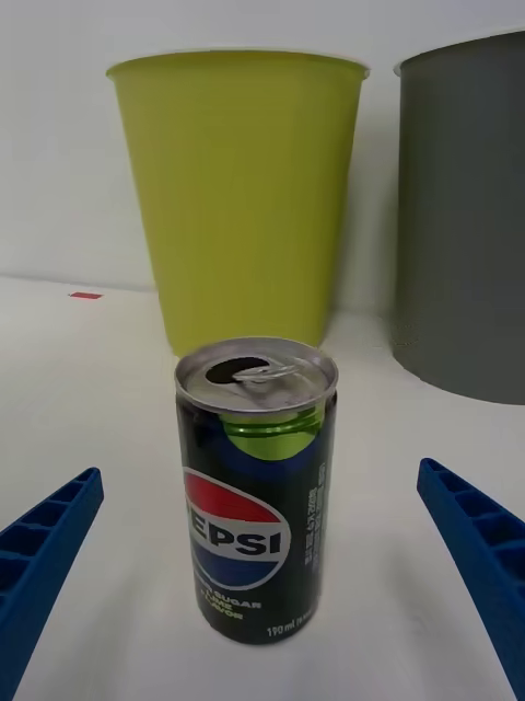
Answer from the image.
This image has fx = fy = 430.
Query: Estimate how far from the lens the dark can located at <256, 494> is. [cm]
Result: 12.7 cm.
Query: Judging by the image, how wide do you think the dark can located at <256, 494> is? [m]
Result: 0.048 m.
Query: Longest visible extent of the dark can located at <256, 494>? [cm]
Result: 11.2 cm.
